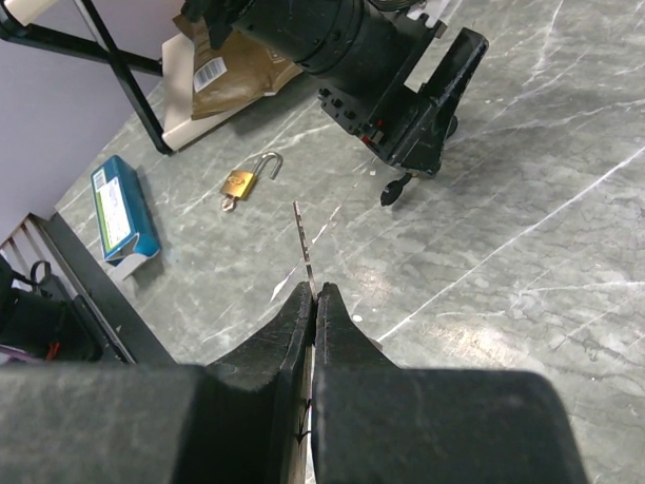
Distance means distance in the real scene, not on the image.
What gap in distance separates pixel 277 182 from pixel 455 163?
19.1 centimetres

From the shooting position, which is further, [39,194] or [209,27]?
[39,194]

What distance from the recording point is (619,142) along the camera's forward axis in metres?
0.297

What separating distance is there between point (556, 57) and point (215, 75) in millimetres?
375

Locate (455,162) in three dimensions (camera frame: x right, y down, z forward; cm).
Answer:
(11.6, -6.9, 35.7)

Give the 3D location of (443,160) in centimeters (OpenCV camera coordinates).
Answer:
(10.7, -7.2, 36.4)

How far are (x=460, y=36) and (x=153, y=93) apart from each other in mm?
600

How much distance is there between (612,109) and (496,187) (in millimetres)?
105

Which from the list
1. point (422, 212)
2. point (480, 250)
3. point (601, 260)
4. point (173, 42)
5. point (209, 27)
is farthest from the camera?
point (173, 42)

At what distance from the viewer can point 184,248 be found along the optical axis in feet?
1.566

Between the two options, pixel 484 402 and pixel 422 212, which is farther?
pixel 422 212

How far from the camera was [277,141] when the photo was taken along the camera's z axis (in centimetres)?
48.8

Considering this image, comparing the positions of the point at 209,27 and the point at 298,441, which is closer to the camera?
the point at 298,441

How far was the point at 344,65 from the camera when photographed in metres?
0.264

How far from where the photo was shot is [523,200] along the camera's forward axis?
31.2 cm

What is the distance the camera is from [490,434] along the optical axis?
0.030 meters

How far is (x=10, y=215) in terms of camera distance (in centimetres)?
69.5

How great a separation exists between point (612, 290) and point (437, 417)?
0.285 meters

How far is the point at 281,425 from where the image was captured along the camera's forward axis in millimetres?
55

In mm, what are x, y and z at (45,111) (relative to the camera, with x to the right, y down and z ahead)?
(-441, -208, 664)

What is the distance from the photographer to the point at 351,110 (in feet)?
0.984

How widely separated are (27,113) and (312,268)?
1.880 ft

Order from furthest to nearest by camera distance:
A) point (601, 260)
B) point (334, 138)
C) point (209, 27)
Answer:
point (334, 138) > point (601, 260) > point (209, 27)
